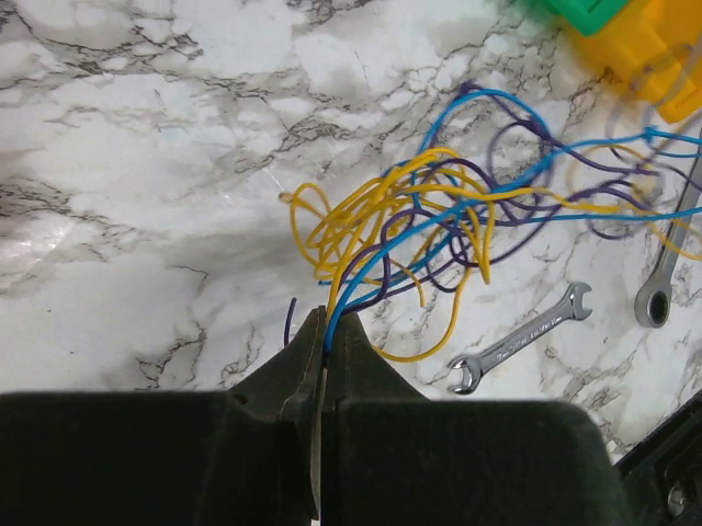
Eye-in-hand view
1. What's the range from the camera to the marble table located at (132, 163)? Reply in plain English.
Roughly 185 millimeters.
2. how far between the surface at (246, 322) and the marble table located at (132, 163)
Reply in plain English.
Approximately 88 millimeters.
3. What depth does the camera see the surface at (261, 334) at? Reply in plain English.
Close to 213 millimeters.
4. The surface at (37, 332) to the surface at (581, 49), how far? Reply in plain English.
My estimate is 396 millimeters.
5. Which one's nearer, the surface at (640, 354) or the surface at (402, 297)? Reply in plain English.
The nearer one is the surface at (402, 297).
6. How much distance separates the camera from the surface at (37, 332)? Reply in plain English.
Approximately 170 millimeters.
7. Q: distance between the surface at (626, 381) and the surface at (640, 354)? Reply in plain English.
~30 millimeters
